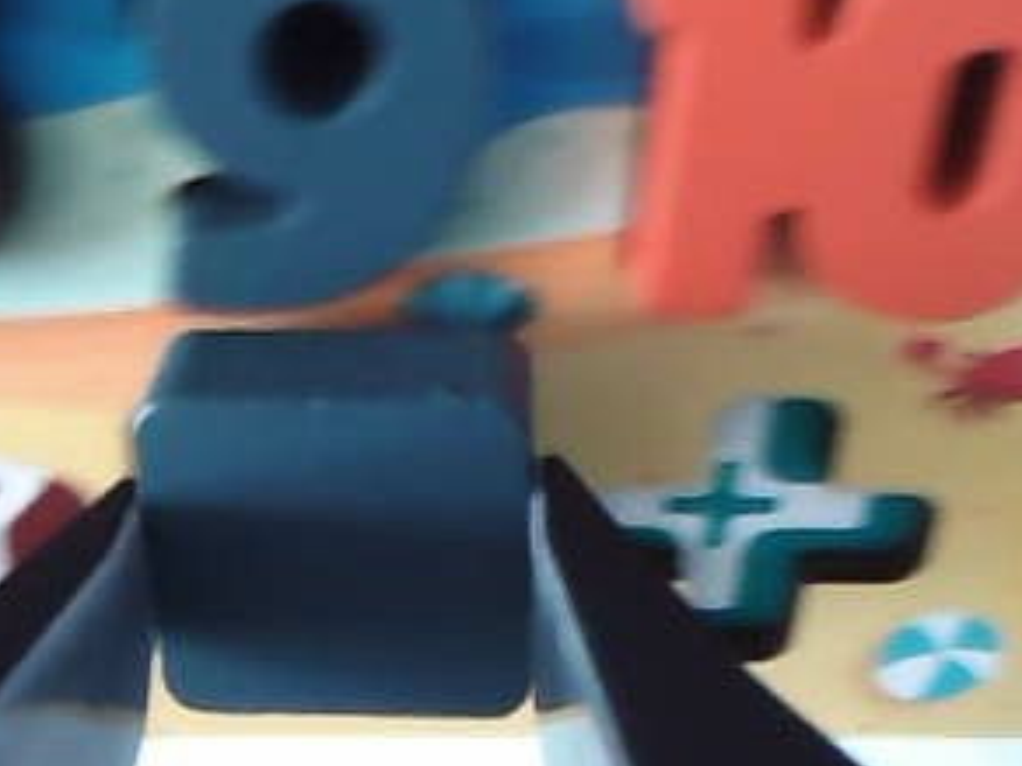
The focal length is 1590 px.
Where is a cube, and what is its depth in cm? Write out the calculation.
Location: (337, 515)
Edges: (334, 330), (334, 711)
Apparent size = 711 - 330 = 381 px
Actual size ≈ 3.3 cm
Depth = focal length · actual size / apparent size = 1590 · 3.3 / 381 = 13.8 cm
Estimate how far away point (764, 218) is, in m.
0.13
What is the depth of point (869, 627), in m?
0.17
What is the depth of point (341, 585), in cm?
13.1
